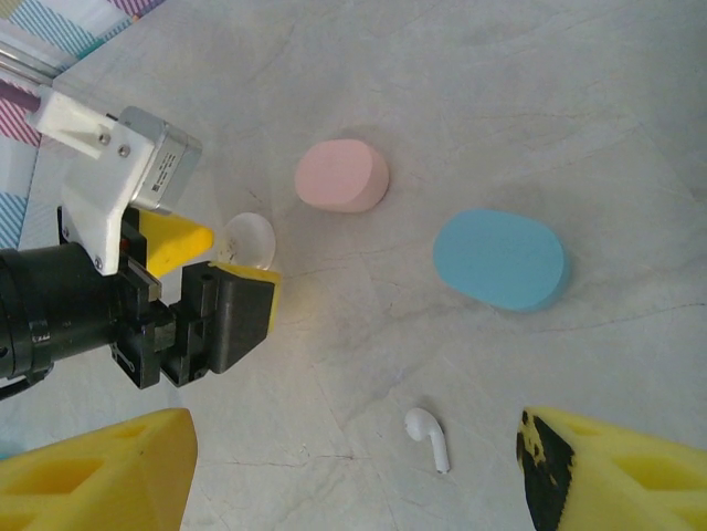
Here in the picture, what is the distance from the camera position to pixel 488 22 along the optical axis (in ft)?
0.791

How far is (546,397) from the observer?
0.191 m

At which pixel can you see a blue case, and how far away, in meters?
[503,258], 0.189 meters

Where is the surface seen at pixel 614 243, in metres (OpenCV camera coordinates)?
(0.115, -0.010, 0.186)

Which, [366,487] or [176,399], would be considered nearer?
[366,487]

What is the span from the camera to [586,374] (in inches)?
7.23

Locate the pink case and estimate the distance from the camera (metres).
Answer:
(343, 175), 0.252 metres

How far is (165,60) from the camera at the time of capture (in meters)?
0.465

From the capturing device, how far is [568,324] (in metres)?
0.191

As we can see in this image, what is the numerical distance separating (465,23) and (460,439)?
9.00 inches

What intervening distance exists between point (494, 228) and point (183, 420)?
0.500 feet

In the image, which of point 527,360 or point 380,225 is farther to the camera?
point 380,225

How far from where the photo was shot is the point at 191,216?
381 mm

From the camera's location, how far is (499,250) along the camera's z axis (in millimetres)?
190

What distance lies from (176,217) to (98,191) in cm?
7.3

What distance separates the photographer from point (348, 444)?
0.246 m

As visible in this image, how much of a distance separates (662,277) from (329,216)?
18.2 cm

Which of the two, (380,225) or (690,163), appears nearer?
(690,163)

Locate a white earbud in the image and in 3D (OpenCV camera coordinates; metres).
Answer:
[421,423], at (0.037, 0.078, 0.216)

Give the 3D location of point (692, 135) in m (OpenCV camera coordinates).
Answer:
(0.141, -0.054, 0.176)
